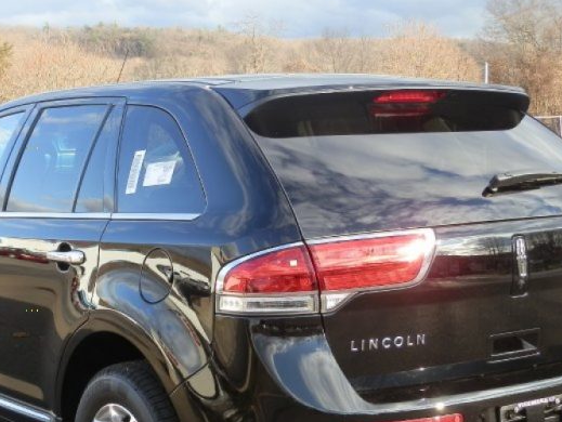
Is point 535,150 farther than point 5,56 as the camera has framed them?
No

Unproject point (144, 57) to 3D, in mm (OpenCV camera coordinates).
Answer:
(-8634, -9682, 59783)

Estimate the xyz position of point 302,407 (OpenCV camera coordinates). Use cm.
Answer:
(7, 60, 284)

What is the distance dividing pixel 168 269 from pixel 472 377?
1.08 m

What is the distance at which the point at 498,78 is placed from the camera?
4813 cm

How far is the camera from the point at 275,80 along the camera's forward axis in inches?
146

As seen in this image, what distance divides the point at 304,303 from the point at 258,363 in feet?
0.76

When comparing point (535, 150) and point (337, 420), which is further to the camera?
point (535, 150)

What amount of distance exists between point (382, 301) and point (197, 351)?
612 mm

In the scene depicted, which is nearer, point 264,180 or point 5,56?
point 264,180

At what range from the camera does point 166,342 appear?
3.10 meters

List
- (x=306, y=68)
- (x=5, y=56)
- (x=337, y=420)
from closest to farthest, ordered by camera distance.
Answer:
1. (x=337, y=420)
2. (x=306, y=68)
3. (x=5, y=56)

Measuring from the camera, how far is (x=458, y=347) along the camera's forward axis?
3.10 metres

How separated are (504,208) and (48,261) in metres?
1.79

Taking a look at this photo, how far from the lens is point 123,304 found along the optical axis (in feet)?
10.9

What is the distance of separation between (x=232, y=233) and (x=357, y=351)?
552 millimetres

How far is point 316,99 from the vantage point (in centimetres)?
333

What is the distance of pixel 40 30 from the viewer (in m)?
49.2

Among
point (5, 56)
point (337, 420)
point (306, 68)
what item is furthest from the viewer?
point (5, 56)

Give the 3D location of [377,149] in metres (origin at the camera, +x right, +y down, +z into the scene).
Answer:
(0.33, -0.21, 3.28)

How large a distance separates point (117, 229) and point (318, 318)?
100 centimetres

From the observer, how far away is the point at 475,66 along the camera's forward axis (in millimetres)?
46556

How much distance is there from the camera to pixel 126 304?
10.8 feet
